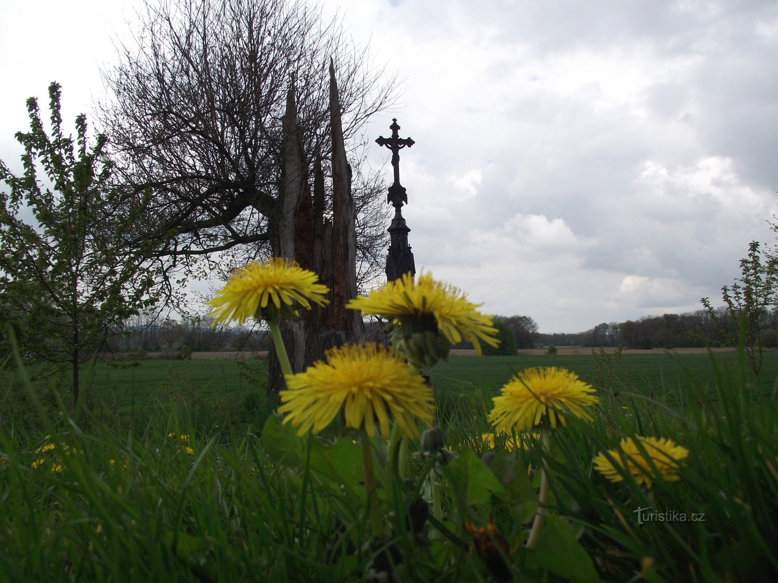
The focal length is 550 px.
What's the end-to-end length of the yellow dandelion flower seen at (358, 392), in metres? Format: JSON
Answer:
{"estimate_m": 0.05}
